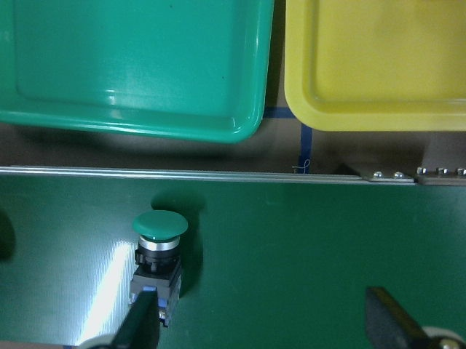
Estimate the camera's range to the green button.
(A) 114 mm (B) 493 mm (C) 237 mm (D) 55 mm
Answer: C
Determine the length of the green button.
(A) 69 mm (B) 38 mm
Answer: B
